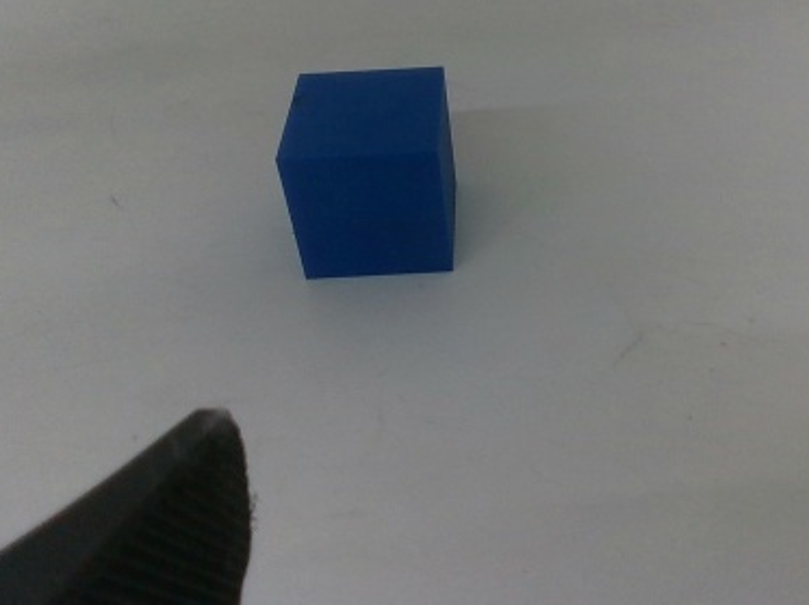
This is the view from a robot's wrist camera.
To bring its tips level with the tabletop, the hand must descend 12 cm.
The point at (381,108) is 5 cm above the tabletop.
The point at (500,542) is 0 cm above the tabletop.
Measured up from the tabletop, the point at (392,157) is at 5 cm.
